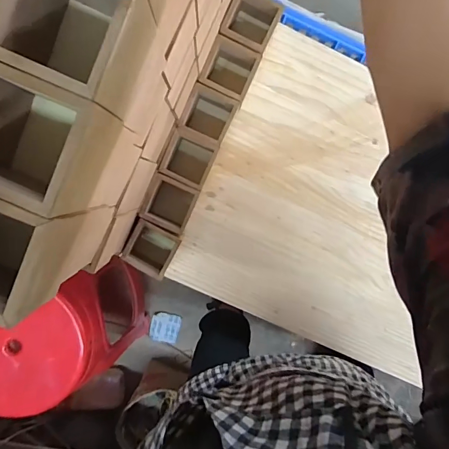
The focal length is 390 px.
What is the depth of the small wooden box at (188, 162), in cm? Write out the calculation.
Endpoints: (199, 133), (178, 180)
True span ≈ 10.0 cm
Span in pixels = sqrt((199 - 178)^2 + (180 - 133)^2) = 51 px
Depth = focal length * true span / span in pixels = 390 * 10.0 / 51 = 76.5 cm
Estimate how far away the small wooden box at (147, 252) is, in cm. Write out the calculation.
Endpoints: (128, 238), (171, 260)
True span ≈ 9.5 cm
Span in pixels = sqrt((171 - 128)^2 + (260 - 238)^2) = 48 px
Depth = focal length * true span / span in pixels = 390 * 9.5 / 48 = 77.2 cm
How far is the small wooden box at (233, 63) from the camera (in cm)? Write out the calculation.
Endpoints: (241, 45), (220, 92)
True span ≈ 10.1 cm
Span in pixels = sqrt((241 - 220)^2 + (92 - 45)^2) = 51 px
Depth = focal length * true span / span in pixels = 390 * 10.1 / 51 = 77.2 cm
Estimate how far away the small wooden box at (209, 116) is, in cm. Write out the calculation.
Endpoints: (187, 102), (229, 124)
True span ≈ 9.2 cm
Span in pixels = sqrt((229 - 187)^2 + (124 - 102)^2) = 47 px
Depth = focal length * true span / span in pixels = 390 * 9.2 / 47 = 76.3 cm
